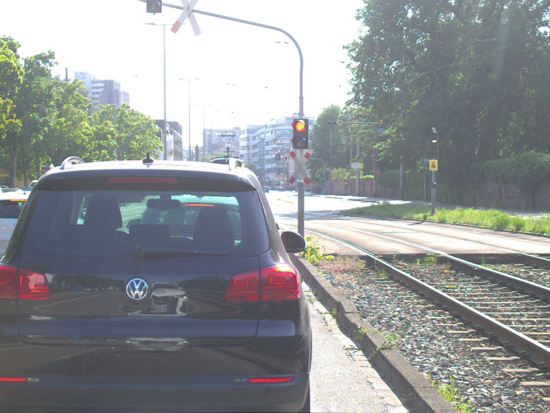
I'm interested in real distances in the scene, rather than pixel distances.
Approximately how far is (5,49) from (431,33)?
29746 mm

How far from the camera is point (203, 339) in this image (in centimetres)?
577

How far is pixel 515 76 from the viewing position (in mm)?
67078

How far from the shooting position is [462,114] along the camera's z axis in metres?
67.7

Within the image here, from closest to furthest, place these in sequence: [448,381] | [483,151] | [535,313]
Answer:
[448,381] → [535,313] → [483,151]

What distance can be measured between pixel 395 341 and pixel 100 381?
216 inches

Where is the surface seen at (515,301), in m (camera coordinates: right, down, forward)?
(3.21, 1.26, 15.79)

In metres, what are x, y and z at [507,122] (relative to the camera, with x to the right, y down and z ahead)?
(14.35, -5.18, 73.04)

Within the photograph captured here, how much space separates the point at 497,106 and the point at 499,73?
3718 mm

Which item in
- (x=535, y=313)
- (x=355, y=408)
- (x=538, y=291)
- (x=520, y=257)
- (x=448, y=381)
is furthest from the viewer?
(x=520, y=257)

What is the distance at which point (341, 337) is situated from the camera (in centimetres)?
1236

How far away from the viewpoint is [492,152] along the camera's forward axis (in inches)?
2939

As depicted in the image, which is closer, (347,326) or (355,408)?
(355,408)

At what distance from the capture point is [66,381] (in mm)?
5856

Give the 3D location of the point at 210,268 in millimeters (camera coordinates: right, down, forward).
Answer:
(-319, 308, 5838)

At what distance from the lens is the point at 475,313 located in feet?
43.9

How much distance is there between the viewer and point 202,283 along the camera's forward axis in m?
5.77

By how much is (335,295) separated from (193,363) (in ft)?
32.8

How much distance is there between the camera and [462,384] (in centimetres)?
903

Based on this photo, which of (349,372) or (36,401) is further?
(349,372)

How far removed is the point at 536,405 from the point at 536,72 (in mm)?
59435

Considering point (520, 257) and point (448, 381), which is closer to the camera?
point (448, 381)

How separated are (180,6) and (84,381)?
78.7 feet
